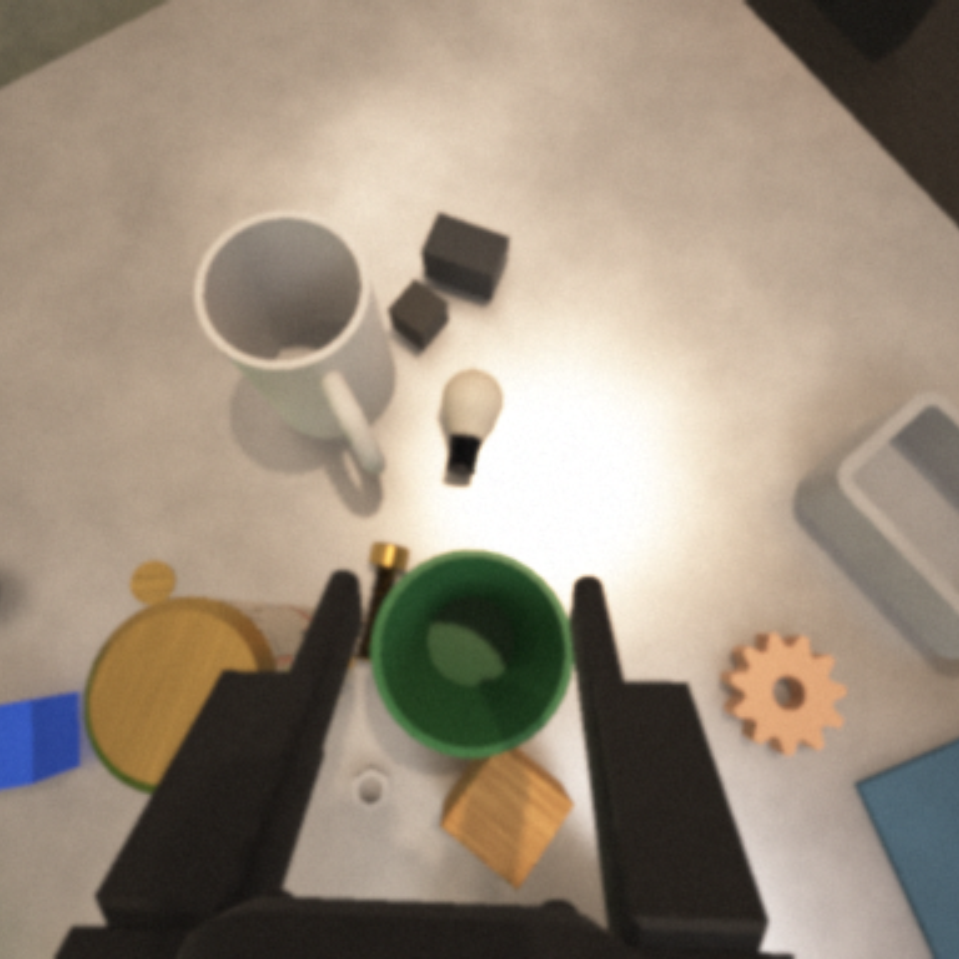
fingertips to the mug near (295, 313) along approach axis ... 18 cm
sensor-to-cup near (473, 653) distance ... 30 cm
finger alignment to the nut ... 5 cm to the left, 15 cm down
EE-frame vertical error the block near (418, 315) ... 3 cm up
